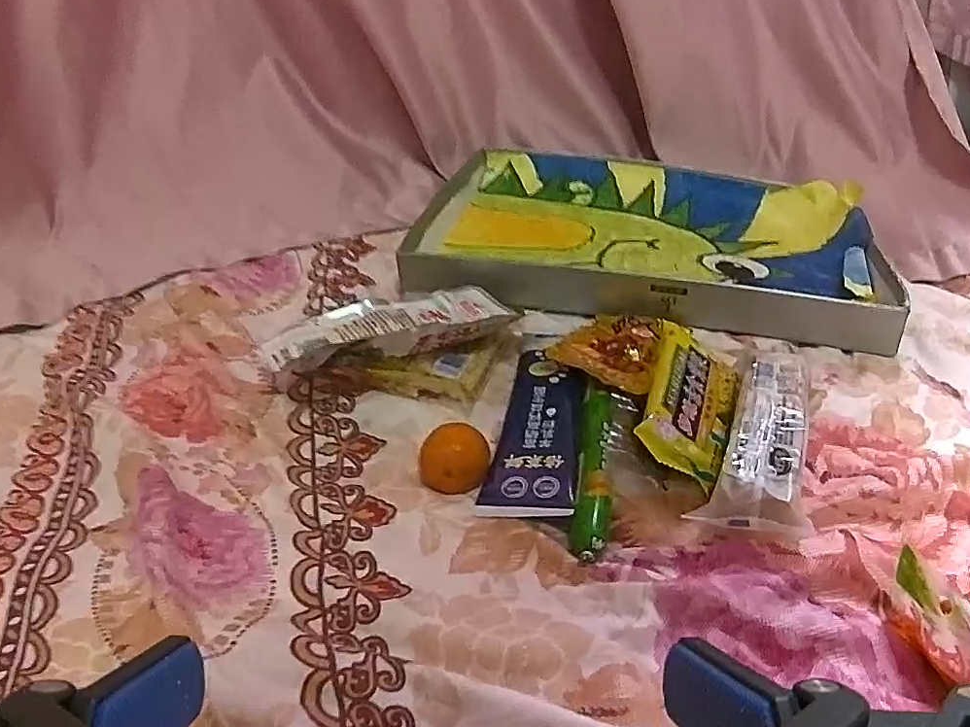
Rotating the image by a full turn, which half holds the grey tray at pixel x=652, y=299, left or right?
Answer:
right
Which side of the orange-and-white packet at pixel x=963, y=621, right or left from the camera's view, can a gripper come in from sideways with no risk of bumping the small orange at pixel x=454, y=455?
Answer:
right
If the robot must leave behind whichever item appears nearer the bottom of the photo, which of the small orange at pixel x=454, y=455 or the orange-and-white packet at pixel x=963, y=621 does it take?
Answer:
the small orange
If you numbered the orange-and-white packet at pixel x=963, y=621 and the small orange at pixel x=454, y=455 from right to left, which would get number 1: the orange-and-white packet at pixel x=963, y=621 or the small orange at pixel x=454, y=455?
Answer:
the orange-and-white packet
